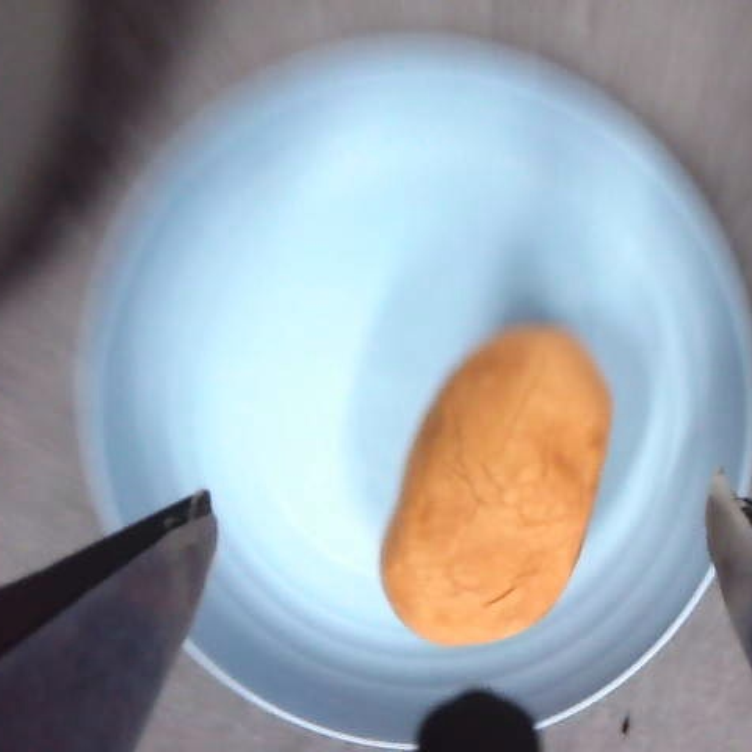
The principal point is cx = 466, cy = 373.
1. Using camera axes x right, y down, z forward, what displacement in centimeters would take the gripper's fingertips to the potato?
(0.5, 1.4, 4.2)
